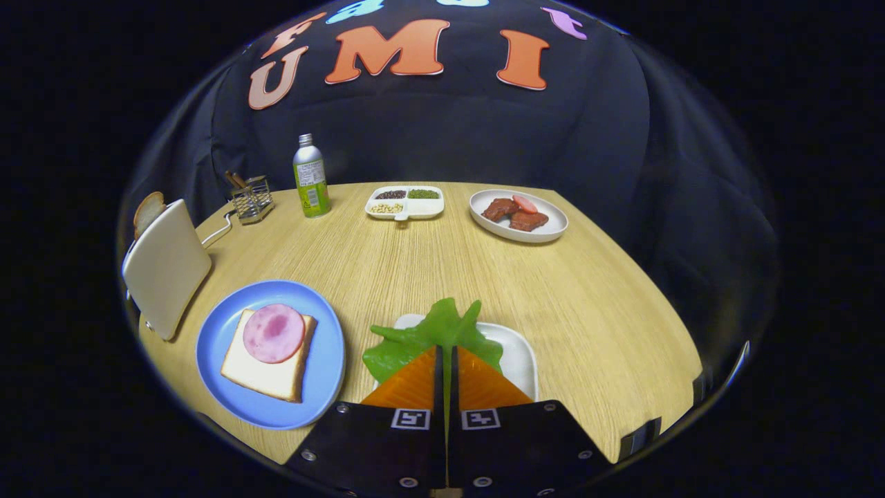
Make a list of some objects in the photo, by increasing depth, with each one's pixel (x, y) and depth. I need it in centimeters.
pink ham slice: [273, 334], 16.4 cm
green silver bottle: [308, 162], 34.5 cm
brown meat piece: [520, 220], 42.0 cm
brown meat piece: [500, 207], 43.5 cm
white divided tray: [417, 209], 44.5 cm

